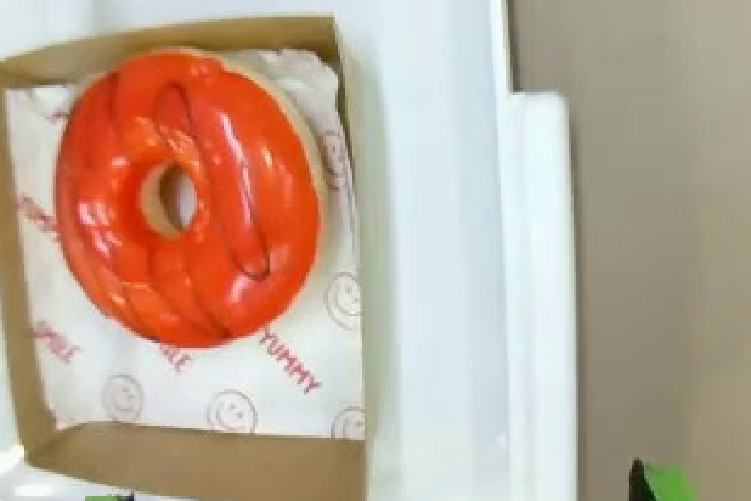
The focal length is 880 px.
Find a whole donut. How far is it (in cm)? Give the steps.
Position in the image: (200, 285)
Edges: (188, 49), (188, 346)
Size in pixels = 346 - 49 = 297 px
Physical size ≈ 8.8 cm
Depth = focal length · physical size / size in pixels = 880 · 8.8 / 297 = 26.1 cm
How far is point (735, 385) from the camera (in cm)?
23.7
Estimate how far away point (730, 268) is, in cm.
23.5
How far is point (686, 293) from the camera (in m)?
0.240
